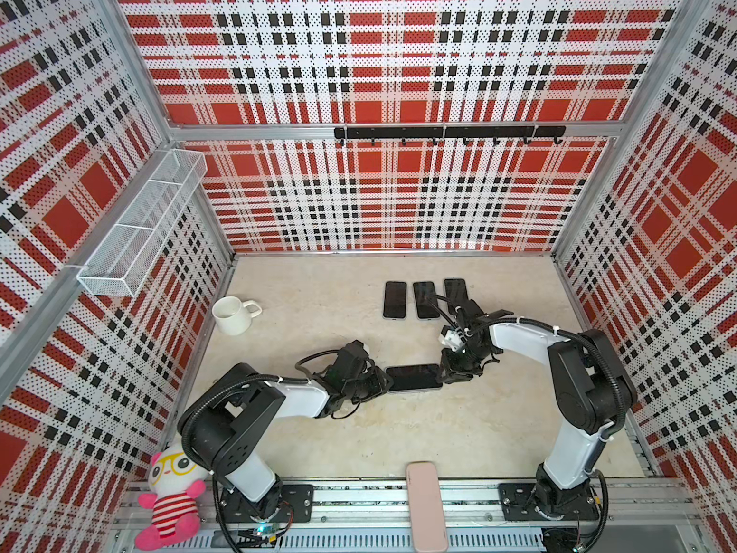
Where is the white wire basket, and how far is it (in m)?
(118, 262), 0.697 m
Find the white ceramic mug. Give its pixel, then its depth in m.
(232, 316), 0.974 m
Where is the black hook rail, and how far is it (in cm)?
(526, 133), 89.8 cm
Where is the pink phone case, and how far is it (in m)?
(429, 532), 0.689 m
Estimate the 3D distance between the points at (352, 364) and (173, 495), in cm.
44.5
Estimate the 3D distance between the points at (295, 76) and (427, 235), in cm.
65.2
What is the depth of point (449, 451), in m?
0.83
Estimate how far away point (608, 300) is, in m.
1.01
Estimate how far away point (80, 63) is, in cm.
66.5
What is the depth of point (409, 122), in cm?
91.2
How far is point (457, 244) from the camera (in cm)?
127.4
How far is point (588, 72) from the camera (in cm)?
82.1
